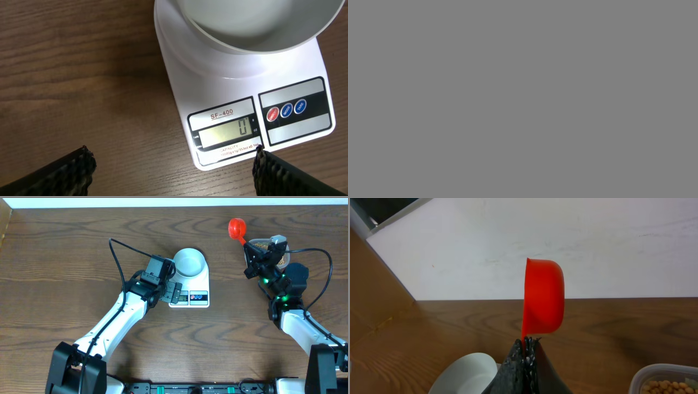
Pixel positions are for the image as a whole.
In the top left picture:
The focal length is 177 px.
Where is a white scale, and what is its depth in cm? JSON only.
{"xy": [179, 81], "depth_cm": 17.0}
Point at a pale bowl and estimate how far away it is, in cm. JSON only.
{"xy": [261, 27], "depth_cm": 15.9}
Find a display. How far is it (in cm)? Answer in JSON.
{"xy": [225, 130], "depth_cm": 17.4}
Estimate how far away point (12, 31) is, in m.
0.193
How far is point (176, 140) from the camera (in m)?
0.191
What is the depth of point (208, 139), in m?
0.174
